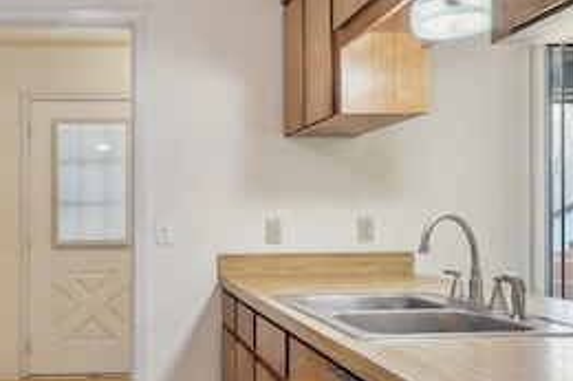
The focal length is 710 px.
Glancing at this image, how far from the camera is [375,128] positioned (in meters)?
2.99

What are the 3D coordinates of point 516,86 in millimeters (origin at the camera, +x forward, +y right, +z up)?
(3432, 983, 442)

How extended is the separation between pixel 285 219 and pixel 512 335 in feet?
5.72

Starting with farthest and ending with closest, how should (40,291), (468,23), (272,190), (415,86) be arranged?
(40,291) > (272,190) > (415,86) > (468,23)

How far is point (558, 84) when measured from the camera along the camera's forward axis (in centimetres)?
338

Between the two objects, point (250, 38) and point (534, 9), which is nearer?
point (534, 9)

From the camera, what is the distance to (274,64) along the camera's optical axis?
10.7 ft

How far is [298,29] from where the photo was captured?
3031mm

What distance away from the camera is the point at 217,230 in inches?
124

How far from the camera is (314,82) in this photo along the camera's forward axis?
280cm

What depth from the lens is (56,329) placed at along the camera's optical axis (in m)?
4.80

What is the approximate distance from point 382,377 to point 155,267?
2.00m

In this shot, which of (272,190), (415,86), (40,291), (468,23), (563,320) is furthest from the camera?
(40,291)

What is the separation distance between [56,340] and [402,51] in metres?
3.33

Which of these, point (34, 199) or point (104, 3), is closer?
point (104, 3)

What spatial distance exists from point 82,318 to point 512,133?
3.07 m

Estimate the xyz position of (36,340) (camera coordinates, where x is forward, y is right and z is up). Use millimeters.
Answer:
(4739, -1784, -1066)

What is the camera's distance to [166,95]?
123 inches

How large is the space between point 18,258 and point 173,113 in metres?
2.31

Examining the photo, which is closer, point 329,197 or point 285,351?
point 285,351

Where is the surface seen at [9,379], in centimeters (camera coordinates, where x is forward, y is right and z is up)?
(463, -195, -133)

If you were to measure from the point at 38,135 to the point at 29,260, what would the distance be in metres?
0.90

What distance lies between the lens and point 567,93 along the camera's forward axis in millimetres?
3361
